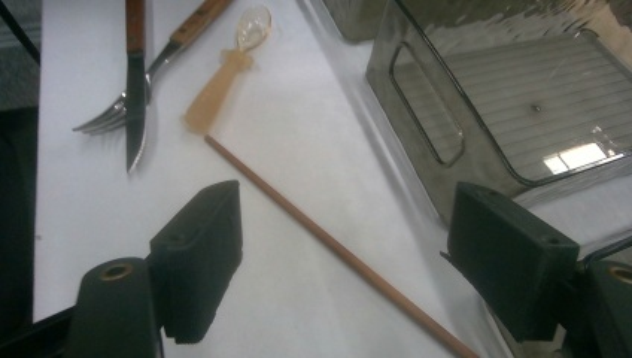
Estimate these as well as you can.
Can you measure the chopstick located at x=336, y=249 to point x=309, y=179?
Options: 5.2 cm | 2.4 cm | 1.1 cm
5.2 cm
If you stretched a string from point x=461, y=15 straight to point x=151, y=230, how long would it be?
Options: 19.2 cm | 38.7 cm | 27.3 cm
27.3 cm
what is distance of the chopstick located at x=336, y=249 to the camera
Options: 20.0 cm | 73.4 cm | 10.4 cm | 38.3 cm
20.0 cm
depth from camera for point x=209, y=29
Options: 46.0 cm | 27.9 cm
27.9 cm
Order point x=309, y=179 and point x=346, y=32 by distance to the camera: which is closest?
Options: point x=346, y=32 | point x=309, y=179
point x=309, y=179
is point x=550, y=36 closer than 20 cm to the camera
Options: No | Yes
No
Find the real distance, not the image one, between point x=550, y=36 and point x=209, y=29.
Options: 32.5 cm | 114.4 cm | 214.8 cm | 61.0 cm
32.5 cm
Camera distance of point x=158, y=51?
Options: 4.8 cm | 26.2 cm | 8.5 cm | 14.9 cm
26.2 cm
